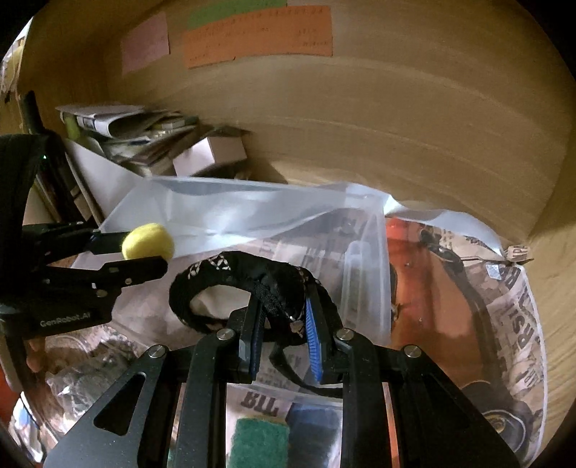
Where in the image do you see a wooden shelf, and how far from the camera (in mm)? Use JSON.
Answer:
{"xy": [396, 126], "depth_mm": 194}

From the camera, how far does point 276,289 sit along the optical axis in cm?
10.3

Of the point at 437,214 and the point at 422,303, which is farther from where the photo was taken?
the point at 437,214

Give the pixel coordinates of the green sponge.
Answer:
[259,446]

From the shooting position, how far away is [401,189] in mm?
240

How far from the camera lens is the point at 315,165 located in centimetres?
27.2

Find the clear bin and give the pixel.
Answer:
(367, 252)

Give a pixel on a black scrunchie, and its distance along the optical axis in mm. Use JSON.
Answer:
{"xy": [252, 277], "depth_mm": 110}

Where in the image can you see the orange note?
[259, 36]

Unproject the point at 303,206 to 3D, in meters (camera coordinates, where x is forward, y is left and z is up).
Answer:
(0.240, -0.023, 0.035)

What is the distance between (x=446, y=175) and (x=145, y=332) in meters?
0.365

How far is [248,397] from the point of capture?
13.8cm

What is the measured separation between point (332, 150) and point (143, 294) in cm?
27.5

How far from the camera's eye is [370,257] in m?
0.175

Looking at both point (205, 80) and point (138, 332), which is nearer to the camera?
point (138, 332)

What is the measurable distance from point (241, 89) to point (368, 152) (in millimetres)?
175

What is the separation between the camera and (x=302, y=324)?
0.336 ft

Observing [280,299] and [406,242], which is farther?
[406,242]

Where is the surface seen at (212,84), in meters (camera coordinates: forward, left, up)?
(0.239, 0.095, 0.210)

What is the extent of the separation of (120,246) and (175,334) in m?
0.095

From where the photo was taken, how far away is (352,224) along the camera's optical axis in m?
0.217

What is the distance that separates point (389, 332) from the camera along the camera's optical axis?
0.337 feet
